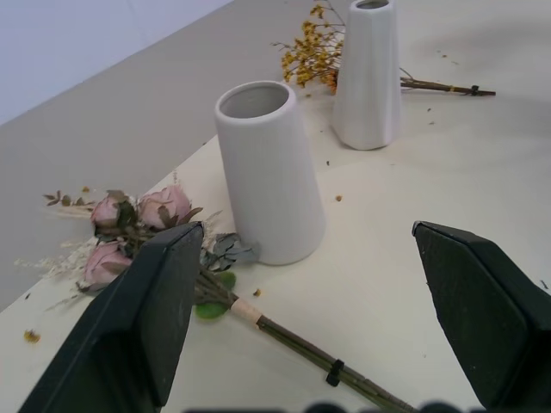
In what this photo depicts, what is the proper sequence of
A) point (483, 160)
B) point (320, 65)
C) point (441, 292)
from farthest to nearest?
point (320, 65)
point (483, 160)
point (441, 292)

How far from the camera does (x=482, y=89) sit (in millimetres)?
424

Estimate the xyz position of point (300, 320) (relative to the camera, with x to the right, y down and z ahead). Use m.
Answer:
(0.019, 0.085, 0.255)

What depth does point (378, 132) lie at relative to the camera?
360 millimetres

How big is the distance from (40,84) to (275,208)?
58.3cm

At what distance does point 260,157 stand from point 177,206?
0.318 feet

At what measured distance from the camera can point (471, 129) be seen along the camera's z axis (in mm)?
374

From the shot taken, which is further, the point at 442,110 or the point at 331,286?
the point at 442,110

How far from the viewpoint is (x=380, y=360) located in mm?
227

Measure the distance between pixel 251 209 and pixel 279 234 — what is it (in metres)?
0.031

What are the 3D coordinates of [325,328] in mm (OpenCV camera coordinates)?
(36, 88, 249)

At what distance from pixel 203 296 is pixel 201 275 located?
0.61 inches

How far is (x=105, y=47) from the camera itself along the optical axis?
2.177 feet

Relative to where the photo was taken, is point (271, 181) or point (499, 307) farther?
point (271, 181)

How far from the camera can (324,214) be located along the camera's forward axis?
0.306 meters

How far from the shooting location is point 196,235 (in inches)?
3.84

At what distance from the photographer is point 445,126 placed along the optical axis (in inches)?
15.12

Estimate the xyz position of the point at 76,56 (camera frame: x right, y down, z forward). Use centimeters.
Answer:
(-37.1, -28.4, 62.3)

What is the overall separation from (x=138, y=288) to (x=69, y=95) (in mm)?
681

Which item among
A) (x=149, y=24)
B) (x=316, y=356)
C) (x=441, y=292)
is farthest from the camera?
(x=149, y=24)

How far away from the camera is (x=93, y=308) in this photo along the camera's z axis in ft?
0.208

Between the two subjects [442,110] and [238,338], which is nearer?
[238,338]

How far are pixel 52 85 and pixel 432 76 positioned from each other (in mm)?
637
